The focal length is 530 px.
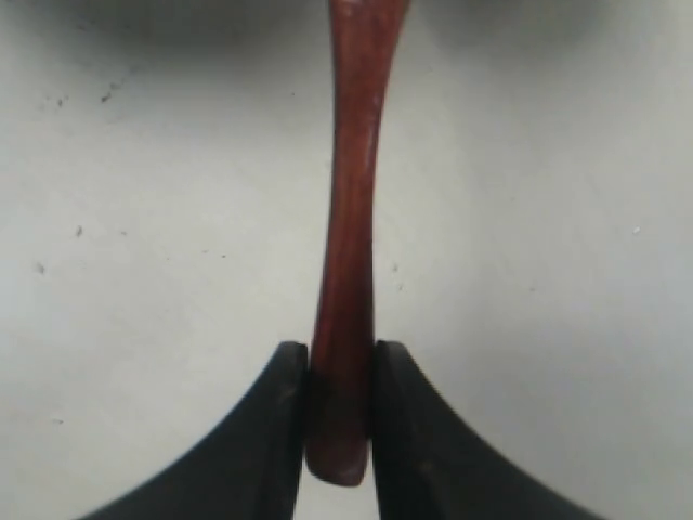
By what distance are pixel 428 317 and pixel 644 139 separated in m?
0.117

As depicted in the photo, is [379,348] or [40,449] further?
[40,449]

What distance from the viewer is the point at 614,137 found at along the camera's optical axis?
0.213 metres

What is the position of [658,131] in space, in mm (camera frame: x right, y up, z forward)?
(125, 42, 215)

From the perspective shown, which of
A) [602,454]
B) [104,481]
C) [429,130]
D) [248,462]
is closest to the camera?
[248,462]

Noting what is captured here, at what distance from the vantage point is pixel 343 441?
0.106 m

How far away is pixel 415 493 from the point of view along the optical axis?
0.066 metres

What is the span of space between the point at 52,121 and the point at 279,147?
0.244ft

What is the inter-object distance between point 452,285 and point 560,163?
0.226 feet

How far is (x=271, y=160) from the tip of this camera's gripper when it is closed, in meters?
0.101

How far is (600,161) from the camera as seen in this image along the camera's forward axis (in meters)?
0.218

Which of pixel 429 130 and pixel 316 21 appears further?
pixel 429 130

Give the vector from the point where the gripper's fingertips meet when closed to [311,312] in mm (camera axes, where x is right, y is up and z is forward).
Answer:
(-15, -1, 116)

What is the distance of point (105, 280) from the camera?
0.210 meters

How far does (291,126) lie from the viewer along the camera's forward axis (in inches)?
7.52

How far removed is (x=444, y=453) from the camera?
0.246 ft

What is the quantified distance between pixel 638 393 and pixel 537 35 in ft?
0.706

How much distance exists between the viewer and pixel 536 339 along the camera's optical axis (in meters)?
0.266

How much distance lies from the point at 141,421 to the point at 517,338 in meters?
0.184

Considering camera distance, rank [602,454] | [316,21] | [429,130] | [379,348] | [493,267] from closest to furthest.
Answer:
[379,348], [316,21], [429,130], [493,267], [602,454]

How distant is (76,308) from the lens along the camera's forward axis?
0.215m

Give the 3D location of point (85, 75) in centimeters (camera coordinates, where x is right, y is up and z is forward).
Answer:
(-8.3, 5.2, 17.1)

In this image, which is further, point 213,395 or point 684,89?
point 213,395

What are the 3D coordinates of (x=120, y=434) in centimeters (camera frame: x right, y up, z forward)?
(-10.6, -9.3, 25.5)

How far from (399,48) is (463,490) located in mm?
151

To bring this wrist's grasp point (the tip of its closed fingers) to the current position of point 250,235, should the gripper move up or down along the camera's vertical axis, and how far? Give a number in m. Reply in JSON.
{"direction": "up", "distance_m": 0.033}

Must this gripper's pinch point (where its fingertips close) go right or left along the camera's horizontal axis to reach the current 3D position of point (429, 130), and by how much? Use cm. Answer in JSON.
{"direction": "right", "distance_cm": 3.2}
